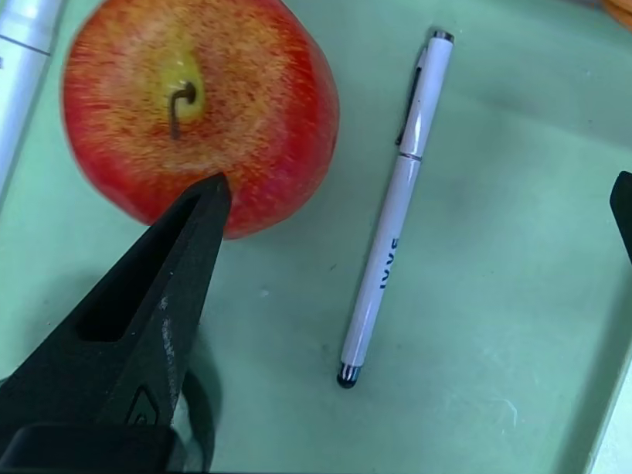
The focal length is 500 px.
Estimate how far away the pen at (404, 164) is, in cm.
19.8
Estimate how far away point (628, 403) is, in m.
0.21
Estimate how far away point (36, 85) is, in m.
0.21
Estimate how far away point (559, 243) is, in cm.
20.4
